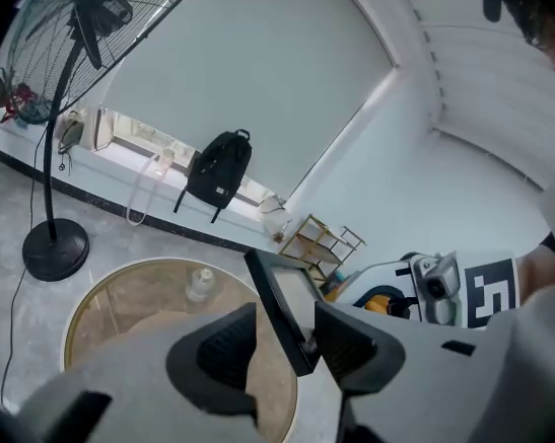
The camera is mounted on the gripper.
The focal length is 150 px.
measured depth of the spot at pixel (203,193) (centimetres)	97.7
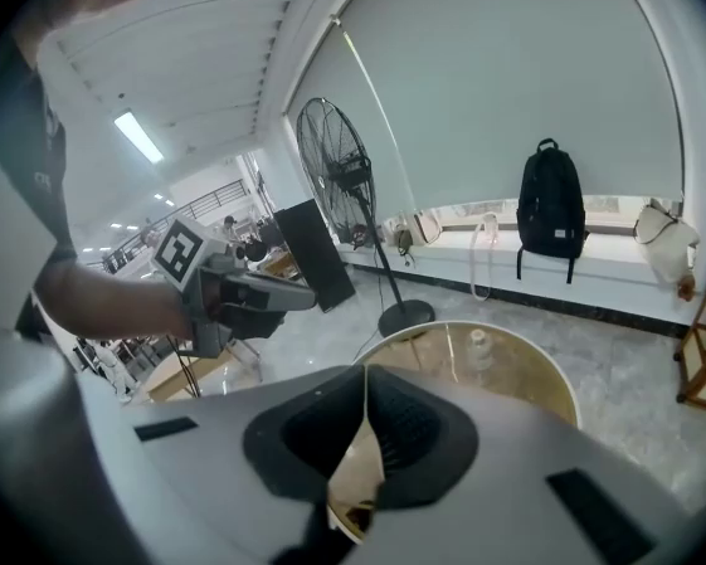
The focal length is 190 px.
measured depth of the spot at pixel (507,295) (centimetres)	100.1
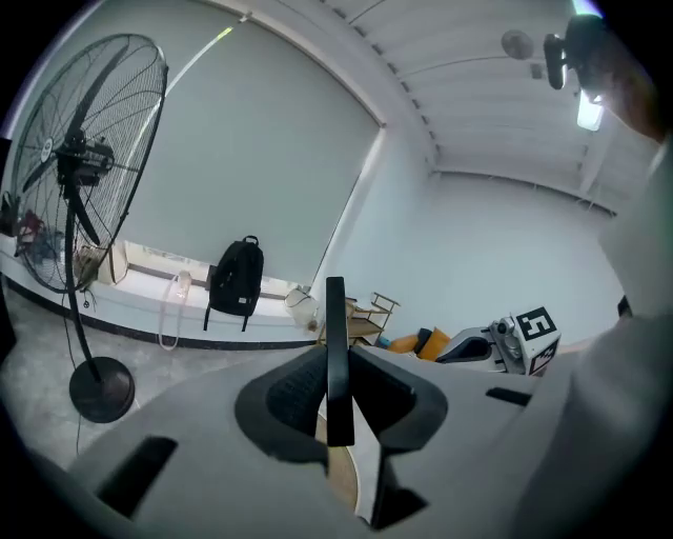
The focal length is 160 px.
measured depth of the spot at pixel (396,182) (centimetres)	157.0
